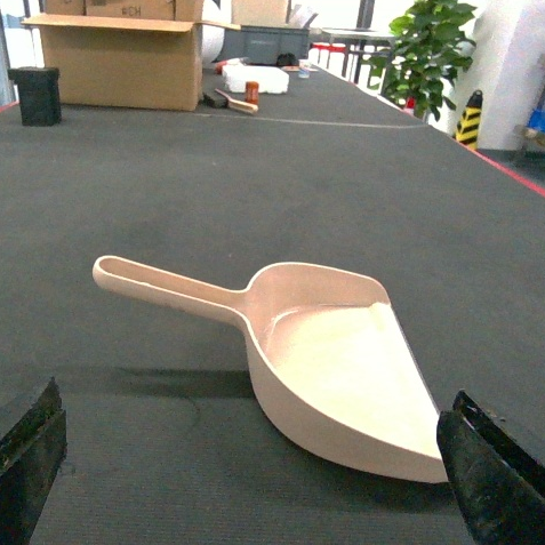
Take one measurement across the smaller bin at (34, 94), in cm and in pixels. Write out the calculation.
Physical size ~ 14.7 cm
Edge pixels: (33, 68), (36, 125)
Apparent size = sqrt((36 - 33)**2 + (125 - 68)**2) = 57 px
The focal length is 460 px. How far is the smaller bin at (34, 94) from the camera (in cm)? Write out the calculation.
Depth = focal length * physical size / apparent size = 460 * 14.7 / 57 = 118.6 cm
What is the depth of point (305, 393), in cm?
36.9
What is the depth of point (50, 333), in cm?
43.4
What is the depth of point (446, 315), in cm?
48.8
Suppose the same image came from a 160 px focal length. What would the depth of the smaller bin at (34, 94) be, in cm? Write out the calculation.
Depth = focal length * physical size / apparent size = 160 * 14.7 / 57 = 41.3 cm
